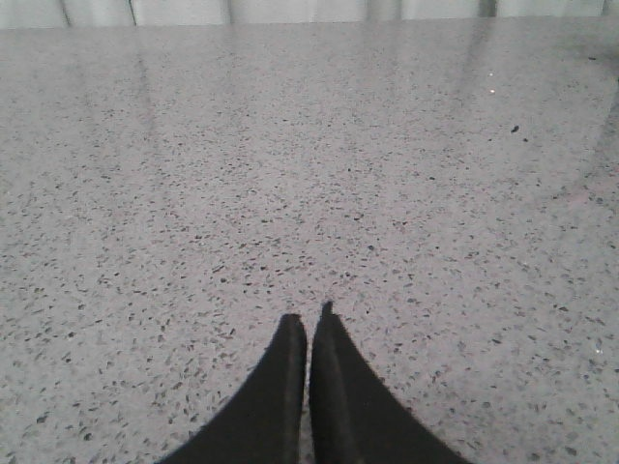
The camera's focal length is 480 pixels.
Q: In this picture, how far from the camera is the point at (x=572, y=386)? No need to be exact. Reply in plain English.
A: In camera coordinates, the point at (x=572, y=386) has a depth of 16 centimetres.
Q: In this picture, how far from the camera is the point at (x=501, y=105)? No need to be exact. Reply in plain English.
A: In camera coordinates, the point at (x=501, y=105) has a depth of 35 centimetres.
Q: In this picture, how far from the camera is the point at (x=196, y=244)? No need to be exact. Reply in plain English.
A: In camera coordinates, the point at (x=196, y=244) has a depth of 22 centimetres.
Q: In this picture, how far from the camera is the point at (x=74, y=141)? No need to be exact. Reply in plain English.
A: In camera coordinates, the point at (x=74, y=141) has a depth of 31 centimetres.
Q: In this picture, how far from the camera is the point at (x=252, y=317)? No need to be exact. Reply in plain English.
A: In camera coordinates, the point at (x=252, y=317) has a depth of 18 centimetres.
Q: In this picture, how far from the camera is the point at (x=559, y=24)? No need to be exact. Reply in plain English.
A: In camera coordinates, the point at (x=559, y=24) has a depth of 54 centimetres.
